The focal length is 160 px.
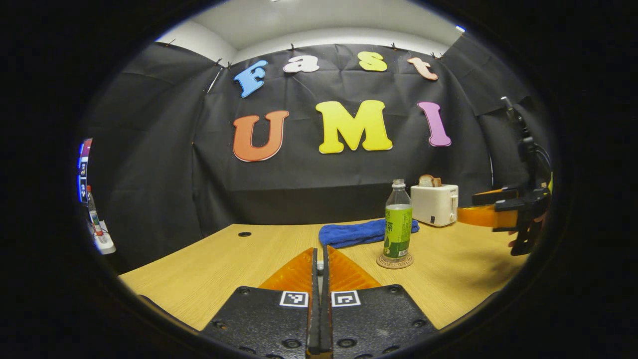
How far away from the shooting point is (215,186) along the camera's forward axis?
713 millimetres

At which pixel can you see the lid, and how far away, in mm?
(320, 267), 108 mm

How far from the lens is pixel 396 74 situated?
66.3 cm

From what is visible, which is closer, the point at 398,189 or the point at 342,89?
the point at 398,189

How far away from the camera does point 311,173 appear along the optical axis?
68.7cm

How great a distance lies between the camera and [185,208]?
0.604 m

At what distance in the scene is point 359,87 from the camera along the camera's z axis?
27.08 inches

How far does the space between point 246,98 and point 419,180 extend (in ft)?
3.371

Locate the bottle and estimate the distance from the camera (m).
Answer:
(398, 224), 0.273 m

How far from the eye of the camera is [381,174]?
658 millimetres

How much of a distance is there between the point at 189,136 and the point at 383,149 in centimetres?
104.0

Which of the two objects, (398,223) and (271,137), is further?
(271,137)

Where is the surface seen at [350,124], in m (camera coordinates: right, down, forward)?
(0.145, -0.309, 0.684)

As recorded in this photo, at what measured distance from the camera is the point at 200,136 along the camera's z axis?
2.268 feet

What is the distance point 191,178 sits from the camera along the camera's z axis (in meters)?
0.667

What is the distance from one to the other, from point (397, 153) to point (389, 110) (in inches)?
10.14

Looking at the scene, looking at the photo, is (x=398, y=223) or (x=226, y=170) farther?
(x=226, y=170)

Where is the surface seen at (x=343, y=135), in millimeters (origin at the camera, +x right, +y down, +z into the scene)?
(108, -248, 686)

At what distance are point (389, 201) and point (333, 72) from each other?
87.0 centimetres
